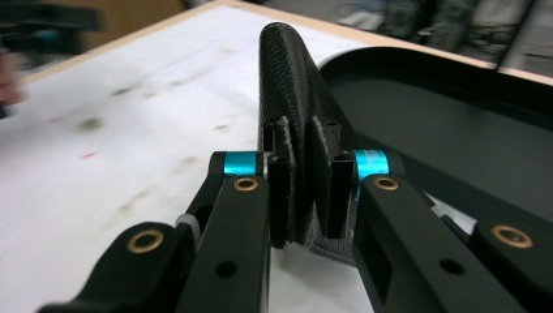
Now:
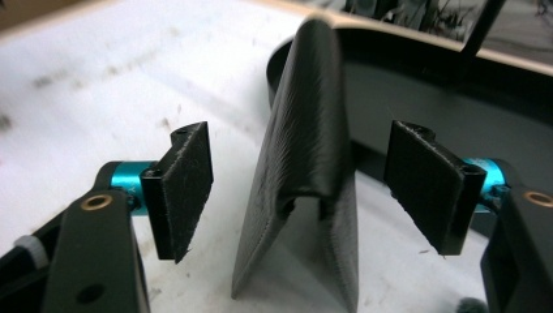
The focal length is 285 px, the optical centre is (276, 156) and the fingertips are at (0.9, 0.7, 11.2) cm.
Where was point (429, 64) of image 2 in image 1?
[456, 81]
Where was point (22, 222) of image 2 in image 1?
[111, 203]
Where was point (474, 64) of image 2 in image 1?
[498, 80]
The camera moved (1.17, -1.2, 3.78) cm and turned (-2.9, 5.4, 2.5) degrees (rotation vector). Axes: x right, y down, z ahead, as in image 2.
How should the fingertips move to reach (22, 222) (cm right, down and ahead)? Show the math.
Same point in image 1: (111, 203)
Lens distortion: small
With the camera's turn undone = (111, 203) rotated by (2.9, -5.4, -2.5) degrees = (77, 199)
Disparity in x = 77 - 22 = 55 px
Pixels from centre = 77 - 276 = -199 px
Depth = (focal length * move right - pixels from centre * move ahead) / disparity = (285 * 1.17 - (-199) * 3.78) / 55 = (333.45 - (-752.22)) / 55 = 1085.67 / 55 = 19.7 cm
Right of the camera = (x - centre x) * depth / focal length = (22 - 276) * 19.7 / 285 = -17.6 cm
Down from the camera = (y - centre y) * depth / focal length = (222 - 156) * 19.7 / 285 = 4.6 cm
Offset = (right, down, depth) - fingertips = (-17.6, 4.6, 19.7) - (0.9, 0.7, 11.2) = (-18.5, 3.9, 8.5) cm
Would closing now pinch that exact spot? no
